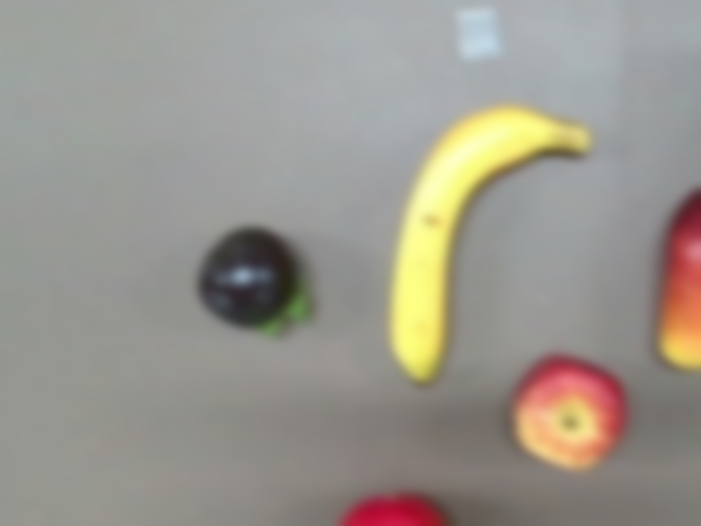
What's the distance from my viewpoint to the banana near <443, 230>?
It's 531 mm away.
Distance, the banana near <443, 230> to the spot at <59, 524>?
About 341 mm.
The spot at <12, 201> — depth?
It's 615 mm away.
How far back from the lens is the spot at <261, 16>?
Approximately 574 mm.
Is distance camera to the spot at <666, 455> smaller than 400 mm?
no
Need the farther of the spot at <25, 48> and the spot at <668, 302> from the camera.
The spot at <25, 48>, I'd say.
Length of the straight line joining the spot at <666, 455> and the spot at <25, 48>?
About 495 mm, straight-line.
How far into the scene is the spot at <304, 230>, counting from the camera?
It's 580 mm away.
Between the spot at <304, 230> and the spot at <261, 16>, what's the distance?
The distance is about 138 mm.
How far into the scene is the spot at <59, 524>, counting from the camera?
629 mm or so.
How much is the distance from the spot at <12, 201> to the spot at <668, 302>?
roughly 431 mm
